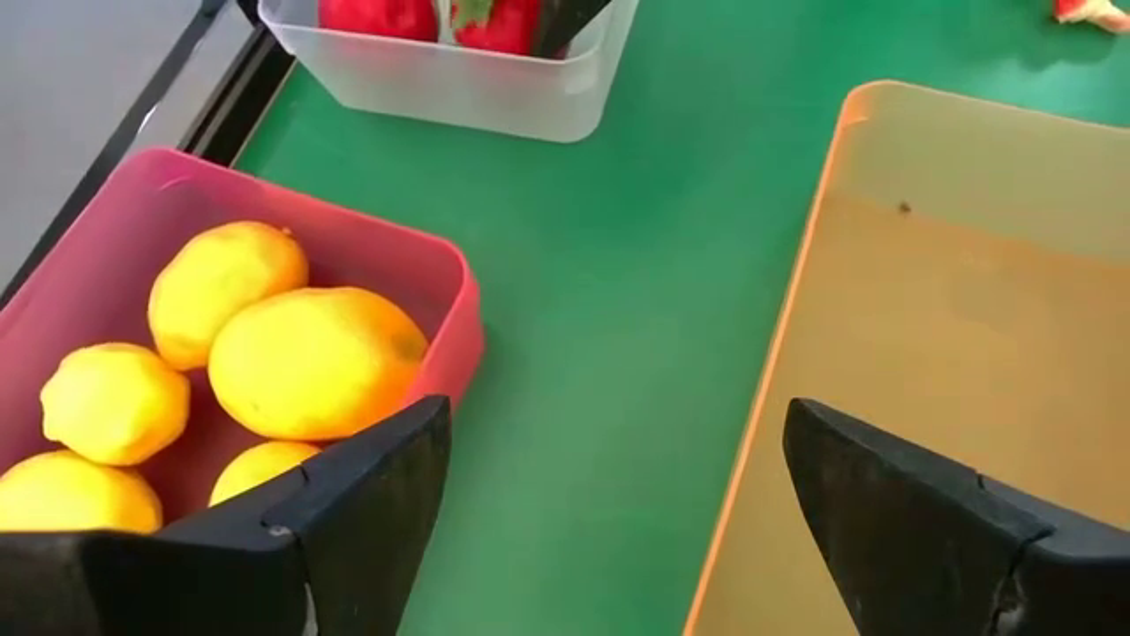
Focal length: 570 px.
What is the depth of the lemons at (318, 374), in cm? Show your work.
Physical span ~ 6.3 cm
Edge pixels: (318, 288), (318, 440)
Span in pixels = 440 - 288 = 152 px
Depth = focal length * physical span / span in pixels = 570 * 6.3 / 152 = 23.6 cm
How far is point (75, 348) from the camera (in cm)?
27.0
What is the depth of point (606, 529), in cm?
25.3
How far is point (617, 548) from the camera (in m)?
0.250
